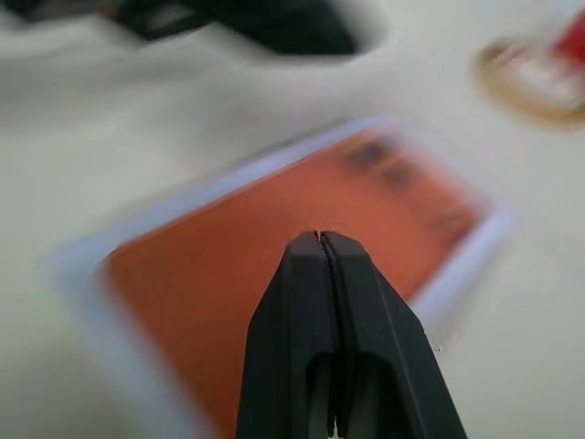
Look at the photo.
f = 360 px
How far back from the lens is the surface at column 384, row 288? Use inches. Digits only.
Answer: 2.8
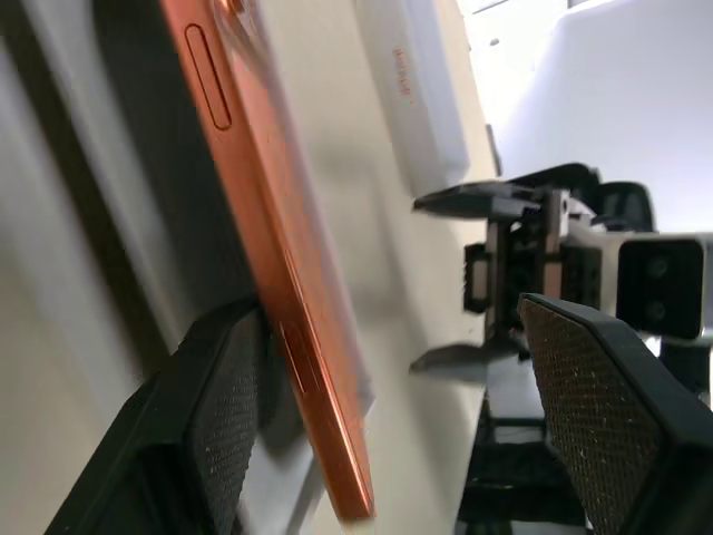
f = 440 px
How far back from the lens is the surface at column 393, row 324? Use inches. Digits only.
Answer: 10.4
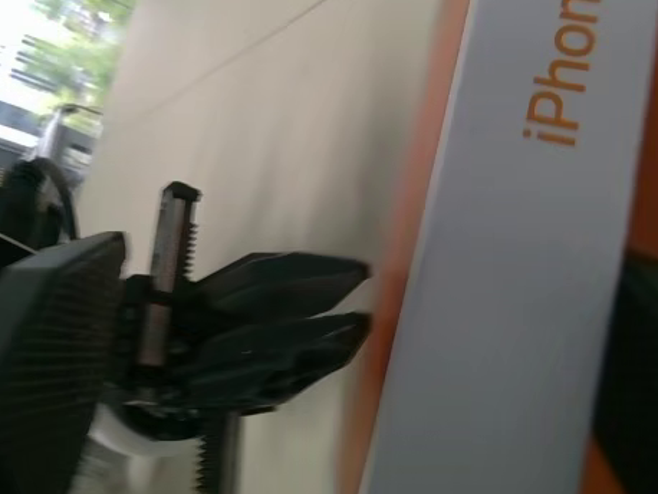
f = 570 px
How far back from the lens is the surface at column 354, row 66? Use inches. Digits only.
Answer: 10.2
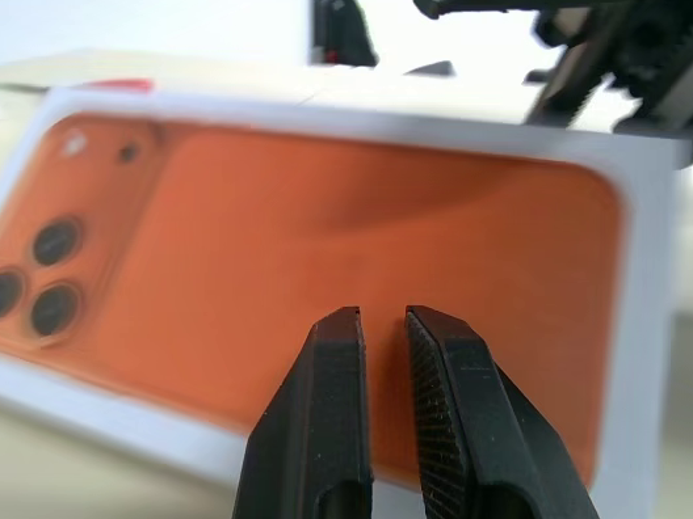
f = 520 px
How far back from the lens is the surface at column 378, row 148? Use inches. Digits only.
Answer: 5.1
